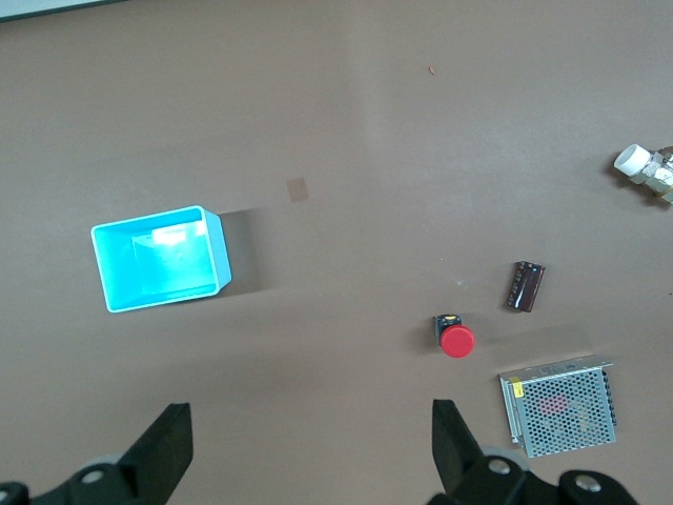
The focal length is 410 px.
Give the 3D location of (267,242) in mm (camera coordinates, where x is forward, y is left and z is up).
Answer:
(548, 97, 20)

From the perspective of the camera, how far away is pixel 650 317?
0.52 m

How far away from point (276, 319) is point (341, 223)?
15.7 centimetres

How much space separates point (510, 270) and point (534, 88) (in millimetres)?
233

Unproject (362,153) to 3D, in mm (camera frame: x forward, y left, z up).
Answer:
(532, -29, 136)

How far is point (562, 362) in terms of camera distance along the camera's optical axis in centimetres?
52.9

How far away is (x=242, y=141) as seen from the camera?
54.2 centimetres

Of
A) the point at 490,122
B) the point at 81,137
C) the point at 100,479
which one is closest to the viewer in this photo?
the point at 100,479

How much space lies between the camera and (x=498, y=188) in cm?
52.4

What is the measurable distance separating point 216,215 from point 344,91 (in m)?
0.24

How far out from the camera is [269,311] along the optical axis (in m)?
0.55

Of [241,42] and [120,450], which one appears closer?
[241,42]

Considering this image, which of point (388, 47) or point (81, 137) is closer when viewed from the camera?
point (388, 47)

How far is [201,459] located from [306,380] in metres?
0.19

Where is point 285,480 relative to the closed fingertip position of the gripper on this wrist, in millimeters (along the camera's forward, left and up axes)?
(402, 66, -250)

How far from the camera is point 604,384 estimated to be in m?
0.50

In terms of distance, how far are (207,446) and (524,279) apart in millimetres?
484

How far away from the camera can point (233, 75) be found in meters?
0.54

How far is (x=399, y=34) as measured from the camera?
0.52 m

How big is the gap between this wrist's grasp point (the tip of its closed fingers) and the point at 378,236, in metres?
0.39

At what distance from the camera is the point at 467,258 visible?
20.94 inches

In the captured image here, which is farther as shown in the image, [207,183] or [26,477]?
[26,477]

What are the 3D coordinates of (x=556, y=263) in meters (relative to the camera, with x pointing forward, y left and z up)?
(0.525, -0.281, -0.008)

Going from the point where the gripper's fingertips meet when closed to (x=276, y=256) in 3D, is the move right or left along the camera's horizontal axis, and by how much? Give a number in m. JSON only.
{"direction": "left", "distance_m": 0.075}

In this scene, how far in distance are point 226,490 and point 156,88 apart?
22.23 inches

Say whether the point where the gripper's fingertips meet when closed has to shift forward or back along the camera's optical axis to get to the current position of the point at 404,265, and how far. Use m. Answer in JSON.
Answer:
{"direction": "forward", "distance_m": 0.374}

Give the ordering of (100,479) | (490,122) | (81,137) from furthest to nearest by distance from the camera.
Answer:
(81,137), (490,122), (100,479)
